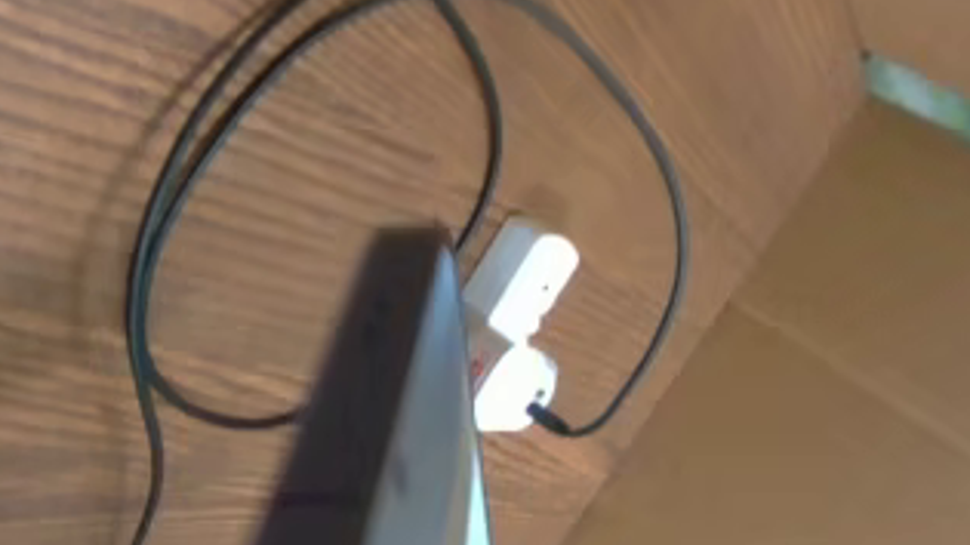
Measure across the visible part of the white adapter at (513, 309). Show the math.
Physical span ≈ 10.9 cm
Edges: (492, 428), (530, 222)
Span in the image = √((530 - 492)² + (428 - 222)²) = 209 px
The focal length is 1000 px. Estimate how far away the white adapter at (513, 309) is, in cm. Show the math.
Depth = focal length × physical span / span in the image = 1000 × 10.9 / 209 = 52.2 cm
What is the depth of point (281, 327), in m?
0.45
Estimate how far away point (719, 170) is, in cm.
70.8
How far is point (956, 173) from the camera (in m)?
0.81
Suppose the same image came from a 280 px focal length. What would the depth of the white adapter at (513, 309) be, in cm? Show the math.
Depth = focal length × physical span / span in the image = 280 × 10.9 / 209 = 14.6 cm
